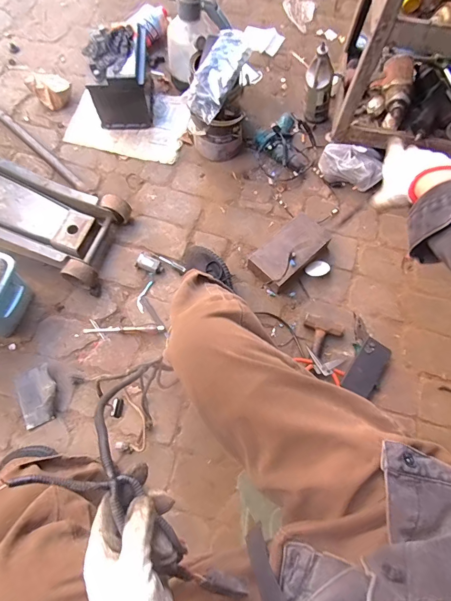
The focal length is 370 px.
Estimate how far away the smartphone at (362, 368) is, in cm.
94.7
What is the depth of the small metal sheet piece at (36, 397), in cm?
87.5
